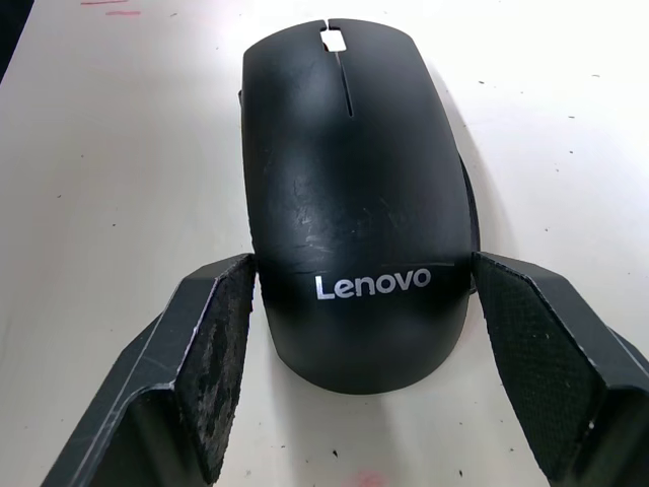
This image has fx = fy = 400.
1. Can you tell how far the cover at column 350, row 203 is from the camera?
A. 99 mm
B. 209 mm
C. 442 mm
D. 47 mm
A.
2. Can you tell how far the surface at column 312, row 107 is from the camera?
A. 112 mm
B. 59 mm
A.
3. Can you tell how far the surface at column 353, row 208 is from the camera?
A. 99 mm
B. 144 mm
A.
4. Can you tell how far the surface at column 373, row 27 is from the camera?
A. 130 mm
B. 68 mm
A.
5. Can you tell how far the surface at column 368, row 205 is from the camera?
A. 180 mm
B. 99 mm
B.
